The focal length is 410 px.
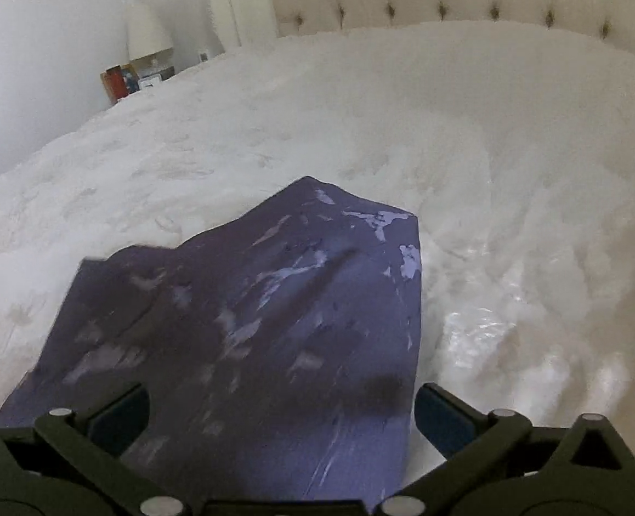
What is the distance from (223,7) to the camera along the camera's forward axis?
4.118 feet

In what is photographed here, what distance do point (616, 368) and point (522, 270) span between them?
0.382 feet

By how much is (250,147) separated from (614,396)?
1.834ft

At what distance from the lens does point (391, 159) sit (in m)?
0.482

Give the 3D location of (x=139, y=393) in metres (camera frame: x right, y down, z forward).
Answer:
(-0.057, 0.043, 0.116)

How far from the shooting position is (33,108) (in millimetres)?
1292

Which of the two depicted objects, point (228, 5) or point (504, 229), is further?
point (228, 5)

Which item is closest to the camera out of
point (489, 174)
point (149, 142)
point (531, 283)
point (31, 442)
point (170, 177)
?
point (31, 442)

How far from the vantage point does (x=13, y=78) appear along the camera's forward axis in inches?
46.13

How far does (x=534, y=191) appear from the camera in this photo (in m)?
0.366

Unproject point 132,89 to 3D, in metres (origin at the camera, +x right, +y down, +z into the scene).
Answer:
(-0.752, -0.726, 1.483)

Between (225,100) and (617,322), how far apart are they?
0.825 m

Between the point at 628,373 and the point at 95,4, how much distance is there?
2041 mm

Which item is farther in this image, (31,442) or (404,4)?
(404,4)

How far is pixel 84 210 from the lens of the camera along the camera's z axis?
541 millimetres

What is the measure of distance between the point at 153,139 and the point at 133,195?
24.6cm

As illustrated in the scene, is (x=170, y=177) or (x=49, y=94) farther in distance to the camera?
(x=49, y=94)

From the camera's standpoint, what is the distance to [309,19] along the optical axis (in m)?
1.120

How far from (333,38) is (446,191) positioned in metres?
0.849

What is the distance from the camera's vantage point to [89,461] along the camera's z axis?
62 mm

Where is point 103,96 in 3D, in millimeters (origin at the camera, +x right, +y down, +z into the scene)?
(-936, -754, 1557)

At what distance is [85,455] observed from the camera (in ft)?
0.209

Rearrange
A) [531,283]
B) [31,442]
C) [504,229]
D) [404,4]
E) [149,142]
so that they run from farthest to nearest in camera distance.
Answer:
1. [404,4]
2. [149,142]
3. [504,229]
4. [531,283]
5. [31,442]
